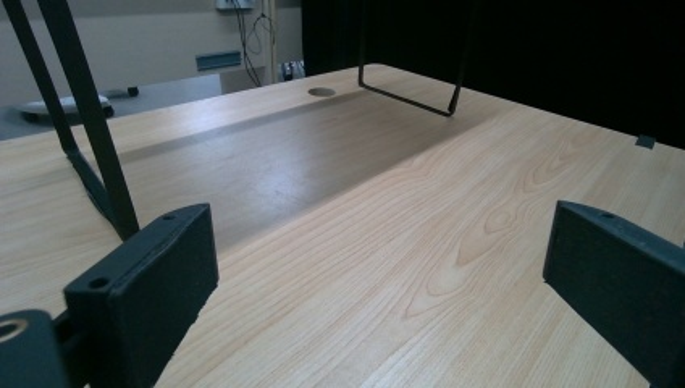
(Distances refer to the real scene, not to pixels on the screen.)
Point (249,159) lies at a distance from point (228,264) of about 19 cm.
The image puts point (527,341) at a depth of 25 cm.
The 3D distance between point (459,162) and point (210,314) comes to 37 cm.
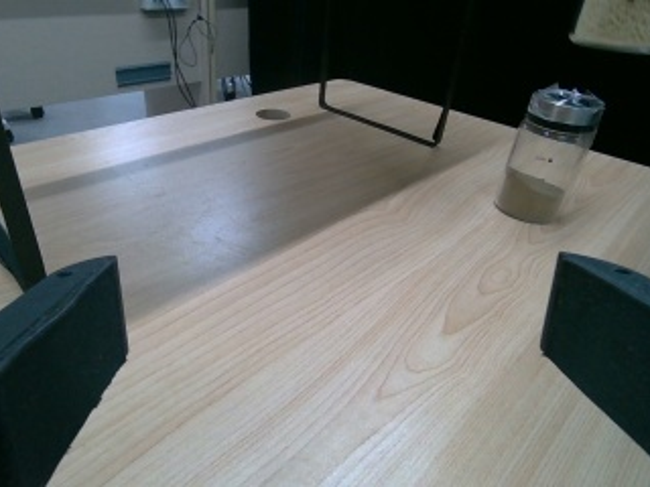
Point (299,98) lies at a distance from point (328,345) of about 59 cm.
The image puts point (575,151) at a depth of 43 cm.
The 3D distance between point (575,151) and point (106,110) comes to 232 cm.
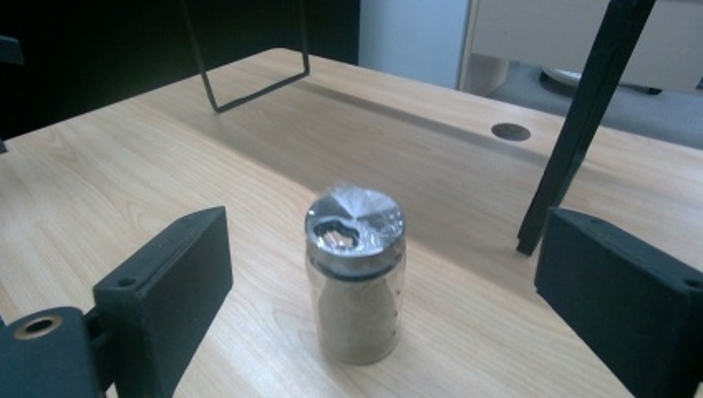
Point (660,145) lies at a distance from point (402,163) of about 37 cm.
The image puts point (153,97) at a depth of 69 cm.
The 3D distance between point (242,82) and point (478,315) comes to 64 cm.
